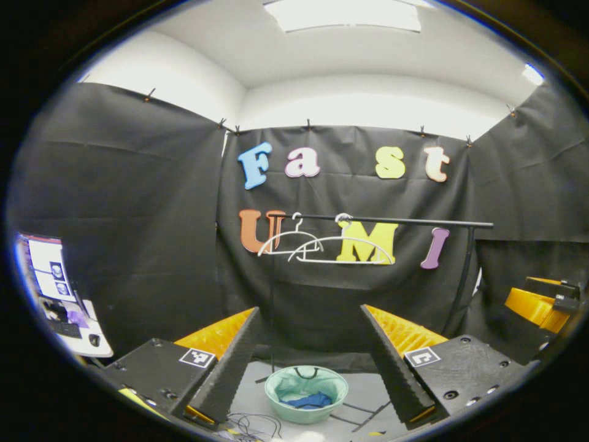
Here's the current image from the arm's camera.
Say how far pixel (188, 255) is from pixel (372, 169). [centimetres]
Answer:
Around 123.3 centimetres.
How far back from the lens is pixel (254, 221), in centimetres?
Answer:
Around 124.8 centimetres.
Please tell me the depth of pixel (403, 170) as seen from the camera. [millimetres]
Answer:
Around 962 millimetres.
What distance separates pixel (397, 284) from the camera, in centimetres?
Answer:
Around 93.0 centimetres.
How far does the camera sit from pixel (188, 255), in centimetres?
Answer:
Around 106.2 centimetres.
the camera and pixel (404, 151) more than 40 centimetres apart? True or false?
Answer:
True.
